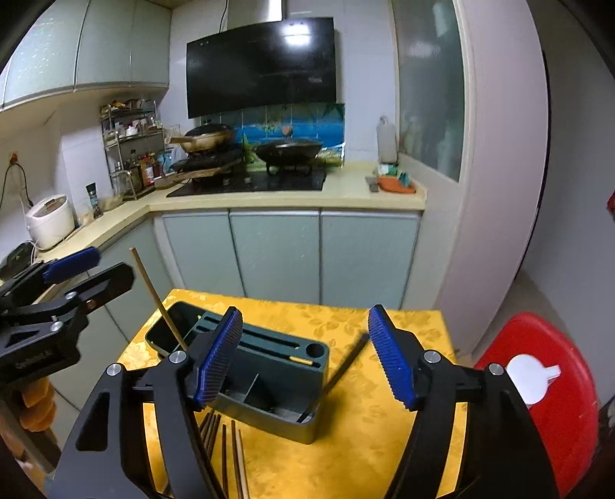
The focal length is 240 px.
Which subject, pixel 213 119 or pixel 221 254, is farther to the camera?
pixel 213 119

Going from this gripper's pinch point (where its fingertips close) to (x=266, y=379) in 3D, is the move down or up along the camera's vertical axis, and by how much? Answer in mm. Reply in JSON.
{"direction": "down", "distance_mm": 112}

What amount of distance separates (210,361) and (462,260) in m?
0.709

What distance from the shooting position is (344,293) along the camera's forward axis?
104.2 centimetres

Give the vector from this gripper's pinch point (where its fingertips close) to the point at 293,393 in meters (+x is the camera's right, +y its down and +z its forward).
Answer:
(-0.015, 0.131, 0.115)

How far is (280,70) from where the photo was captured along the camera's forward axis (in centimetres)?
93.9

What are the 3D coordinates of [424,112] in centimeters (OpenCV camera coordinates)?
(46.6, -54.6, 72.2)

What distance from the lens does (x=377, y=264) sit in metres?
0.945

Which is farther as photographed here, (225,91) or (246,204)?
(225,91)

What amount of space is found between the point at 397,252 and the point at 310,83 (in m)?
0.917

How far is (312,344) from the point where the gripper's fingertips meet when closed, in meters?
0.112

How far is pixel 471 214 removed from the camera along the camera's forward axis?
51.4cm

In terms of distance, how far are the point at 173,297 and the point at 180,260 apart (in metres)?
0.619

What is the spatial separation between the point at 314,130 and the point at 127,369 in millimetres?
1334

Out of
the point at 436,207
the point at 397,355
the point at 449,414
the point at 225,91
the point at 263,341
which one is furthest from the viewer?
the point at 225,91

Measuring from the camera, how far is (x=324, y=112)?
1.146 m

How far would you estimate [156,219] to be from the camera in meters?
0.967

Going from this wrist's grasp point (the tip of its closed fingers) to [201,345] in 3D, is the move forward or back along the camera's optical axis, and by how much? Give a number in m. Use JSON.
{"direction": "back", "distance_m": 0.046}

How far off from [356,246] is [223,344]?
0.859 m

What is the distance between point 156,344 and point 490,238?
0.800 m

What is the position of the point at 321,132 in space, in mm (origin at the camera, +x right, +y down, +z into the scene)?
(93, -670, 1208)

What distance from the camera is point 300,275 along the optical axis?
1018 millimetres

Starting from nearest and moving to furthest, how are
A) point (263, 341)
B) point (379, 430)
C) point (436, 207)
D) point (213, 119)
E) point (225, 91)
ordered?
point (263, 341) → point (379, 430) → point (436, 207) → point (225, 91) → point (213, 119)

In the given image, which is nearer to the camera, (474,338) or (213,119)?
(474,338)

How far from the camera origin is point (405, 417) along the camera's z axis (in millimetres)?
270

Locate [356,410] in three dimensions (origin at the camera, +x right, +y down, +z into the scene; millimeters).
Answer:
(77, 239, 294)

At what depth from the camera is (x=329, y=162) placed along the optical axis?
128.7cm
